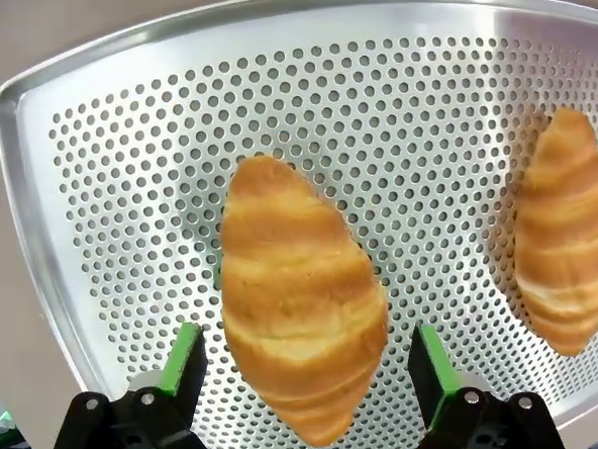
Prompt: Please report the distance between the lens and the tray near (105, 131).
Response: approx. 0.151 m

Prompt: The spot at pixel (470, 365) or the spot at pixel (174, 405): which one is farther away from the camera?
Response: the spot at pixel (470, 365)

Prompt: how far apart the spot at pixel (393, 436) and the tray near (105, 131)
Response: approx. 0.240 m

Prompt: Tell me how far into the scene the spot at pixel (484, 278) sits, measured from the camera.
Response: approx. 0.179 m

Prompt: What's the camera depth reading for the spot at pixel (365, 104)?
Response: approx. 0.157 m

